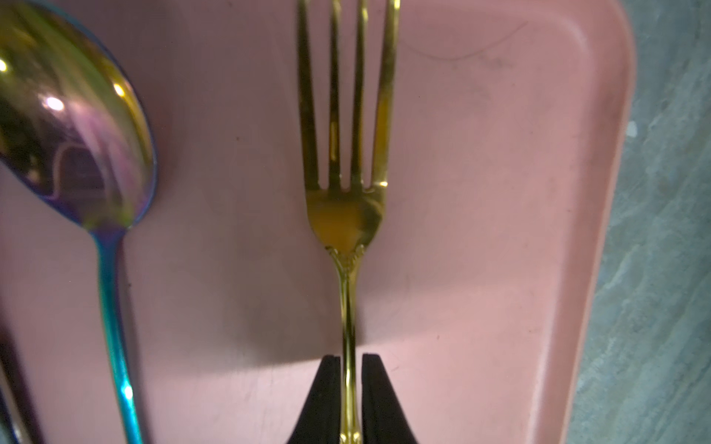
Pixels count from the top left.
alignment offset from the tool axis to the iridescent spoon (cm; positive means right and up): (-7.4, 7.8)
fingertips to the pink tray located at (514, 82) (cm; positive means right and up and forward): (6.4, 9.1, 4.7)
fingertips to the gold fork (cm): 5.4
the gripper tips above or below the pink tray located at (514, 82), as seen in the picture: below
